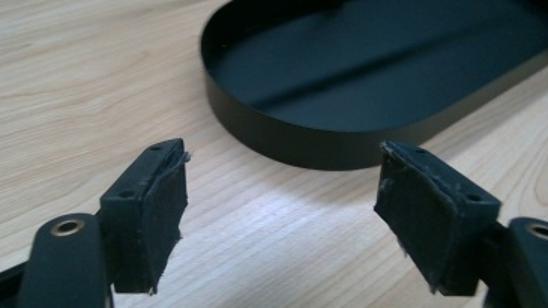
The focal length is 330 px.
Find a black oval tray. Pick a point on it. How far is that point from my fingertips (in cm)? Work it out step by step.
Where the fingertips would meet: pixel (280, 166), depth: about 11.4 cm
Black oval tray: pixel (359, 53), depth: about 23.2 cm
Forward = object depth - fingertip depth = 23.2 - 11.4 = 11.8 cm
Right of the fingertips: about 6.7 cm
Down from the fingertips: about -7.2 cm
Distance = sqrt(forward^2 + right^2 + down^2) = sqrt(11.8^2 + 6.7^2 + (-7.2)^2) = 15.4 cm
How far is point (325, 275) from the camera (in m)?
0.135
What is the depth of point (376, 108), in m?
0.196
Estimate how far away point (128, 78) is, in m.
0.219
